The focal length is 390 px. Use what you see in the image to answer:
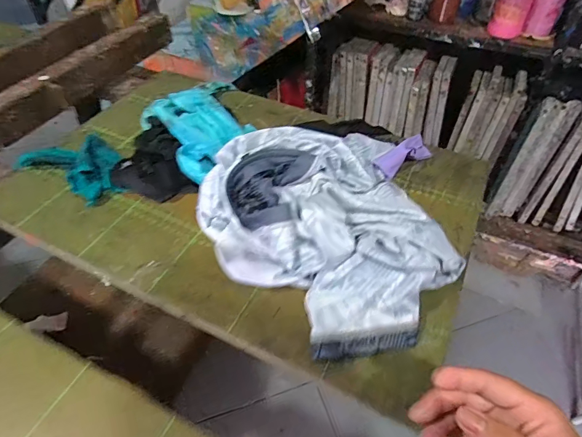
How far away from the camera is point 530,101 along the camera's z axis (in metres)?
1.419

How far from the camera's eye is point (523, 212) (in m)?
1.702

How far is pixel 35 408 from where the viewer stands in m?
0.353

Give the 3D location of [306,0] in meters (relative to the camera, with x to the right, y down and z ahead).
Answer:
(0.053, -0.729, 1.322)

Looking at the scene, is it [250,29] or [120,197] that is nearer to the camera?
[120,197]

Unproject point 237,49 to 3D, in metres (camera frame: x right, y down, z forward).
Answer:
(-0.214, -0.679, 1.585)

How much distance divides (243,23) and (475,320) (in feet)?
4.839

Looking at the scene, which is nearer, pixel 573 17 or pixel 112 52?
pixel 112 52

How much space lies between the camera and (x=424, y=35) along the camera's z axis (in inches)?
58.55

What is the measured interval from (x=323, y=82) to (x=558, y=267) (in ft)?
4.142

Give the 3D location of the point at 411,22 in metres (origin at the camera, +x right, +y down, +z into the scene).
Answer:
(0.453, -0.735, 1.479)

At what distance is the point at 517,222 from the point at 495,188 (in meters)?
0.210

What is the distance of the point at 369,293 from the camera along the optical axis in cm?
38.9

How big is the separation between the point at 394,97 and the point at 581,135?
0.664 meters

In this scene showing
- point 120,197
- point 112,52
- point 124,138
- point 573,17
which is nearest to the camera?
point 120,197

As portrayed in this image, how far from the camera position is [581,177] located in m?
1.518

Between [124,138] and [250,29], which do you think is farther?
[250,29]

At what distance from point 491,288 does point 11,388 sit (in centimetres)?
171.4

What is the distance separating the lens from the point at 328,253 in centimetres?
40.7

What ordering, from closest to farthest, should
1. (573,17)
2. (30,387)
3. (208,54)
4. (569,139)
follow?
(30,387) < (573,17) < (569,139) < (208,54)

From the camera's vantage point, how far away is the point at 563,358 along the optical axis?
1.408 metres

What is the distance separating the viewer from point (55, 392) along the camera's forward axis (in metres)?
0.358

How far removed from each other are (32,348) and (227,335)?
0.192m
